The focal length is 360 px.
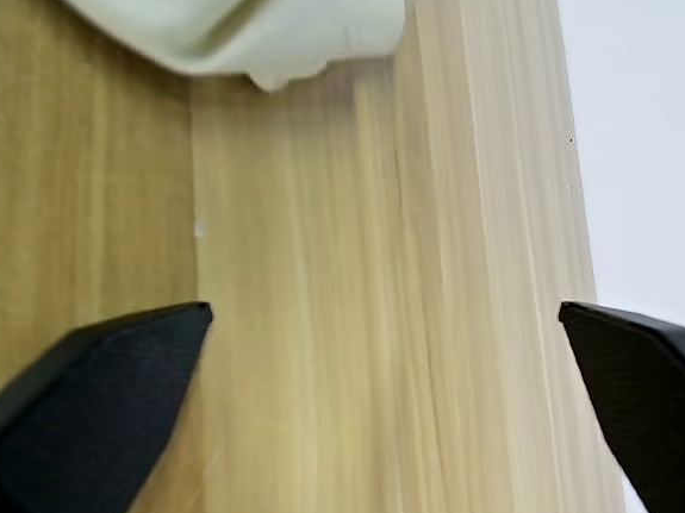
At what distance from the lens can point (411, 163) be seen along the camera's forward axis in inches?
8.85

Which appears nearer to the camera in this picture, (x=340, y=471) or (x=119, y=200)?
(x=119, y=200)

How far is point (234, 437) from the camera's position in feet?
0.365

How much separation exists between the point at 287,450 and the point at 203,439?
34 millimetres

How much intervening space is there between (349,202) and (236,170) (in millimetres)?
62

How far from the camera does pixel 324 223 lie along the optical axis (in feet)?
0.523

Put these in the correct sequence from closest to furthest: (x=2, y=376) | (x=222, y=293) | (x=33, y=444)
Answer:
(x=33, y=444)
(x=2, y=376)
(x=222, y=293)

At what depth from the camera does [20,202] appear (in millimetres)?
88

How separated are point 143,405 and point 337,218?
0.113 metres

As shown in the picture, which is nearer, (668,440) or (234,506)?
(668,440)

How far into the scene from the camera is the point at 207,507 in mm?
101

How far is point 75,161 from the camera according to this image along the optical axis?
96mm

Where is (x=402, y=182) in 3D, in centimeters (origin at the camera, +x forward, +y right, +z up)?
(21.4, 3.5, 4.3)

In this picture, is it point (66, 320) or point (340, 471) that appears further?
point (340, 471)

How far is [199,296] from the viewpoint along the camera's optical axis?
0.112 meters

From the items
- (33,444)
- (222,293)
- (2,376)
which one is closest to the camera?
(33,444)

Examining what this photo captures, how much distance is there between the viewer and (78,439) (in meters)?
0.056

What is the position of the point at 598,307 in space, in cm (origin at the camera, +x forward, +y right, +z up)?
(8.5, 6.2, -1.2)

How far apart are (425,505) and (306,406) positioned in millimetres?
105

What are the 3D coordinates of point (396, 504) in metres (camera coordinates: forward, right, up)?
(0.165, 0.026, -0.120)

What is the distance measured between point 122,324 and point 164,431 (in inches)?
1.02

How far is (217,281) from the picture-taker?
11.7 cm

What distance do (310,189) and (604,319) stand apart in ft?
0.372
